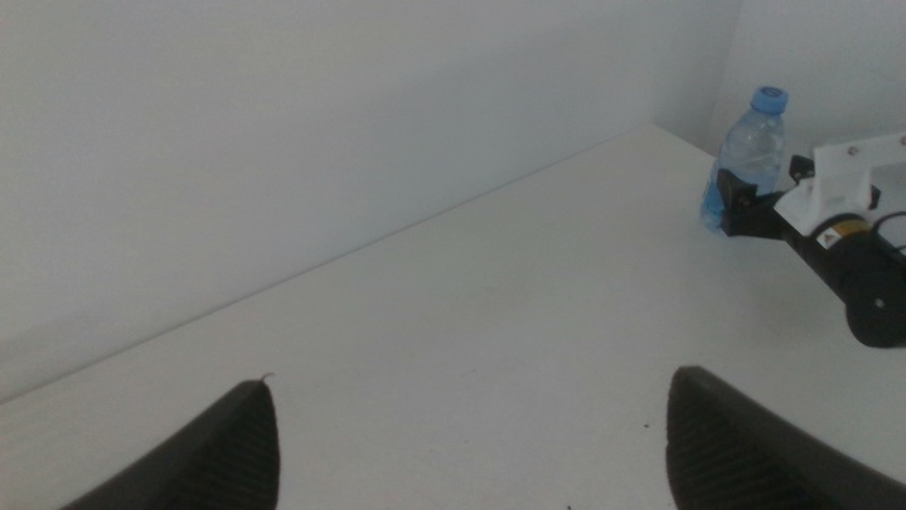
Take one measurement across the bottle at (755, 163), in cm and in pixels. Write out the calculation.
True size ≈ 6.1 cm
Endpoints: (721, 149), (779, 173)
Apparent size = √((779 - 721)² + (173 - 149)²) = 63 px
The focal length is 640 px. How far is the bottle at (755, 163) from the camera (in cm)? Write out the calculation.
Distance = focal length · true size / apparent size = 640 · 6.1 / 63 = 62.0 cm
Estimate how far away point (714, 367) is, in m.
0.574
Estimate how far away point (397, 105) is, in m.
0.632
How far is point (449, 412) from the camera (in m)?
0.550
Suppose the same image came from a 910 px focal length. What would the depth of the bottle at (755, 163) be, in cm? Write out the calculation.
Distance = focal length · true size / apparent size = 910 · 6.1 / 63 = 88.1 cm
